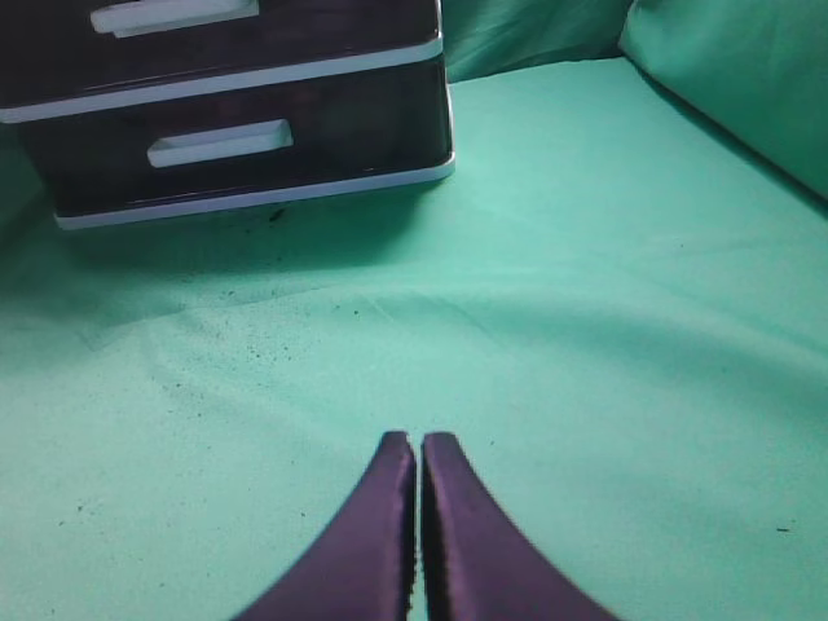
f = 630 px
* **nearer the camera, the drawer at (274,142) or the green cloth at (599,304):** the green cloth
* **the drawer at (274,142)_width:** 83 mm
* **the drawer at (274,142) actual length:** 319 mm
* **distance from the drawer at (274,142) to the green cloth at (599,304):** 247 mm
